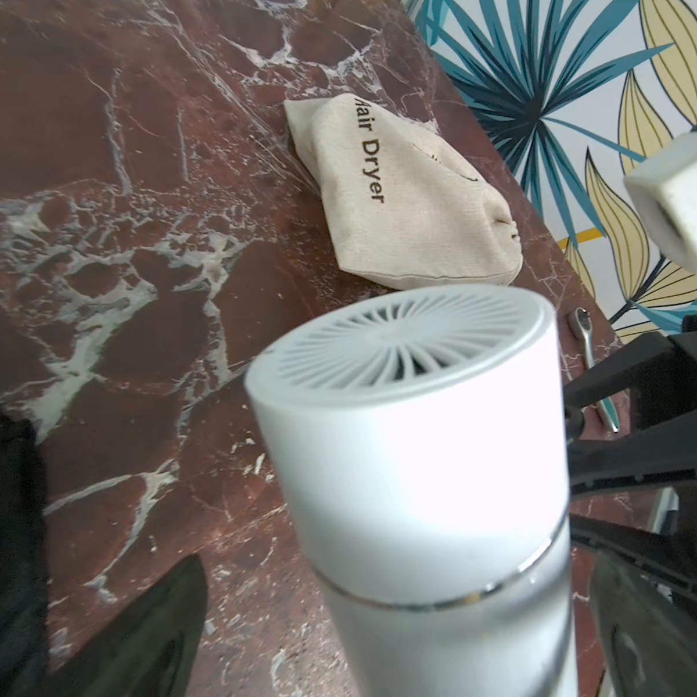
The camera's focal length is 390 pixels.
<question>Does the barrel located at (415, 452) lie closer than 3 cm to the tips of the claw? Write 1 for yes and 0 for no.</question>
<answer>0</answer>
